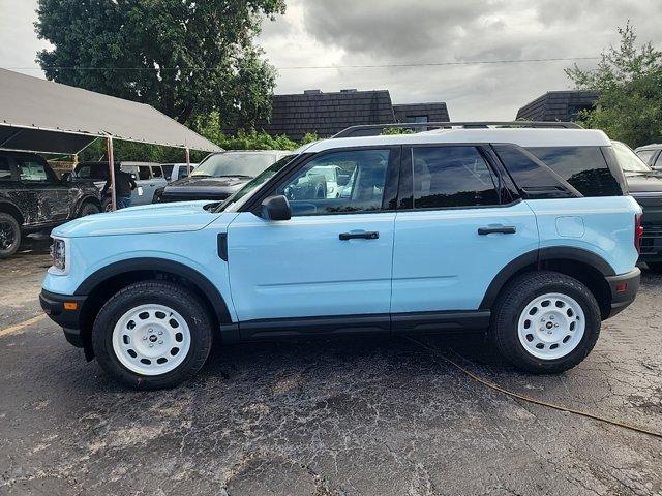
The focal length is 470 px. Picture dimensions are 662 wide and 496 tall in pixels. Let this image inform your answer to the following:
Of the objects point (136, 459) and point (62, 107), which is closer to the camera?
point (136, 459)

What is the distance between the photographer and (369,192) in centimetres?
344

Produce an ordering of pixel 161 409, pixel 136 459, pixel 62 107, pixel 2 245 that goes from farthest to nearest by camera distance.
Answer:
pixel 62 107
pixel 2 245
pixel 161 409
pixel 136 459

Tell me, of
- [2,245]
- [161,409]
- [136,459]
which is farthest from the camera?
[2,245]

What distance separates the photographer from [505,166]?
3486mm

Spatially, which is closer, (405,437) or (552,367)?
(405,437)

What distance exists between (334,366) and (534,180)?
6.92ft

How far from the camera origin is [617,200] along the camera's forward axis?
3.45 metres

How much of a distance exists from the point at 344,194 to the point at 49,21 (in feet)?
75.2

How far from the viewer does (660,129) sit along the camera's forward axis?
577 inches

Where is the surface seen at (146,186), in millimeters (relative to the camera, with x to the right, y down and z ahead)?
(-6026, -2009, 15188)

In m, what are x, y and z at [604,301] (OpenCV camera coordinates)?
(2.14, 0.42, 3.63)

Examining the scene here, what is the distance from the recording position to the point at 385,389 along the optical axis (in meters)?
3.36

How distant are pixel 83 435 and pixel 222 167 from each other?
6.99 meters

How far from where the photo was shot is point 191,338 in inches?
131

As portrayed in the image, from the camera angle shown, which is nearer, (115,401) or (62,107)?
(115,401)

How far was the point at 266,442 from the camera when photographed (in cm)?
273

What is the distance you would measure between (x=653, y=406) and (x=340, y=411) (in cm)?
207

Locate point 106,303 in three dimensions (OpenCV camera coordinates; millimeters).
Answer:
(-1593, 392, 3295)

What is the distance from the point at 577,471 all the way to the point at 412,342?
1909 mm

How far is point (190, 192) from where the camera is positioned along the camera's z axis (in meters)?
7.85

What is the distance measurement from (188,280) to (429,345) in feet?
7.11

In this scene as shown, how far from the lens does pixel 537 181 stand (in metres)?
3.47
